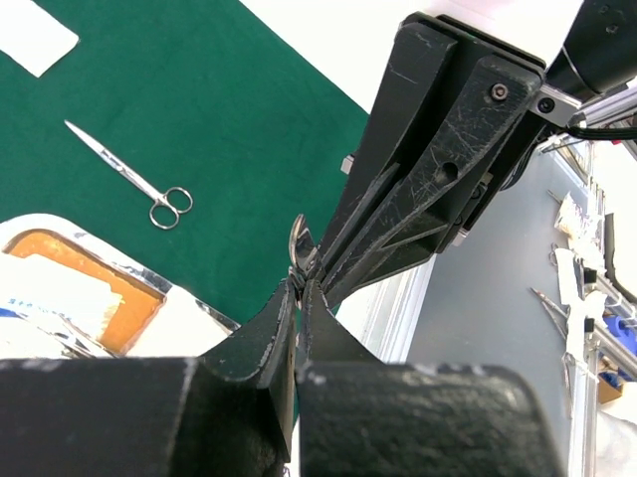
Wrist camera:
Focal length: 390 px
* **the spot at (393, 344) vs the spot at (530, 241) farther:** the spot at (530, 241)
* **camera range to the spot at (490, 261):** 67.4 centimetres
* **nearer item, the spot at (219, 166) vs the spot at (337, 177):** the spot at (219, 166)
